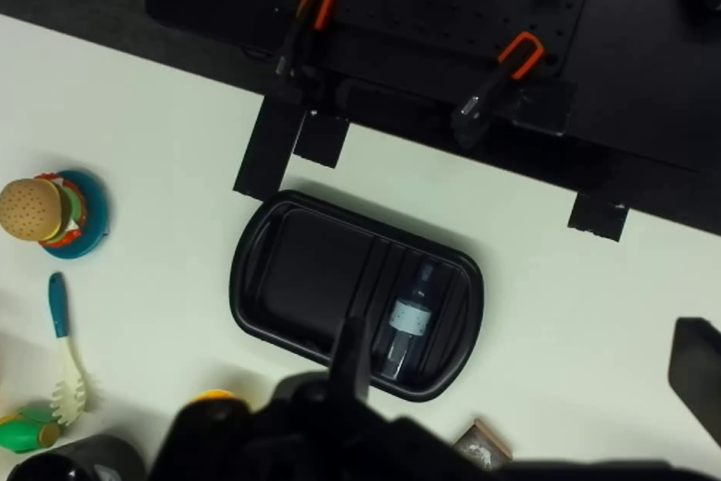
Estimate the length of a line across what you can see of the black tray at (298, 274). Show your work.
Actual span ~ 25.8 cm
Edge pixels: (236, 249), (475, 341)
Span in pixels = sqrt((475 - 236)**2 + (341 - 249)**2) = 256 px
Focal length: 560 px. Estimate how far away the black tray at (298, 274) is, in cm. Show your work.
Depth = focal length * actual span / span in pixels = 560 * 25.8 / 256 = 56.4 cm
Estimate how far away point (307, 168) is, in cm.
59.3
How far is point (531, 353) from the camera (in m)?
0.552
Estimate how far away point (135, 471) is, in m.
0.583
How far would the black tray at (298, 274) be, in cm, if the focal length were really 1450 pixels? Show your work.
Depth = focal length * actual span / span in pixels = 1450 * 25.8 / 256 = 146.1 cm
